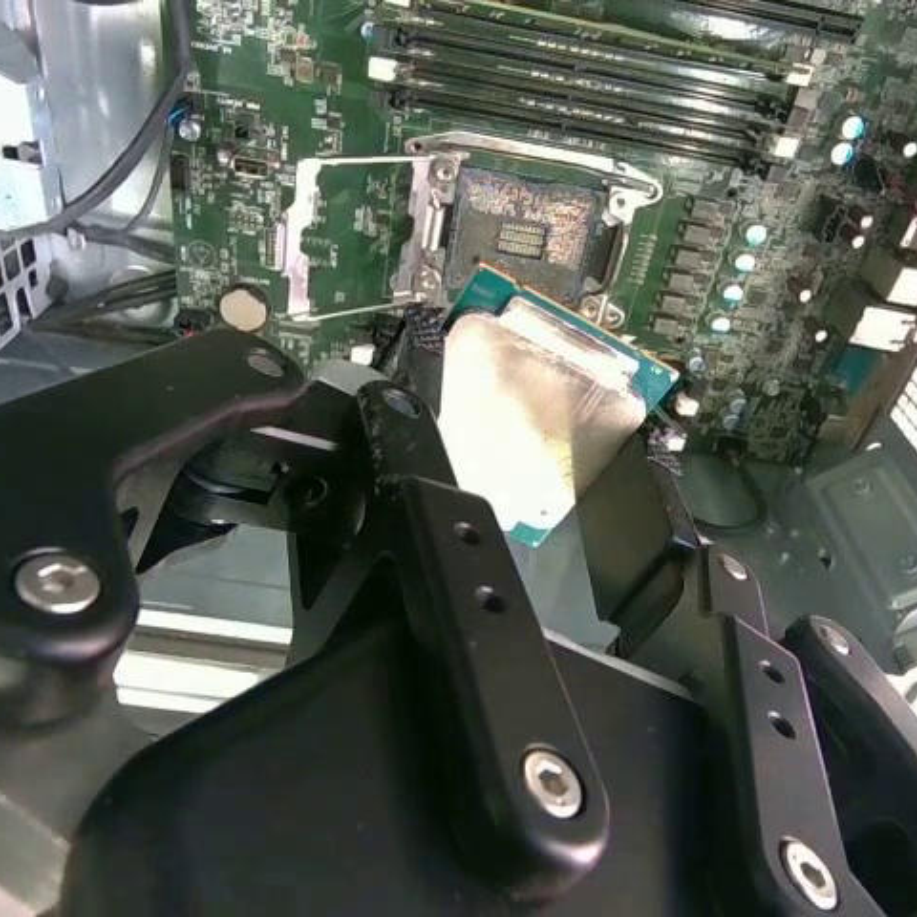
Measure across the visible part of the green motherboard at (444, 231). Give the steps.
Physical size ≈ 29.1 cm
Edge pixels: (176, 231), (891, 231)
Size in pixels = 891 − 176 = 715 px
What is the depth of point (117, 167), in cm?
25.0
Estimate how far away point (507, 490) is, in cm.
15.2
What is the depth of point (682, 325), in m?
0.333
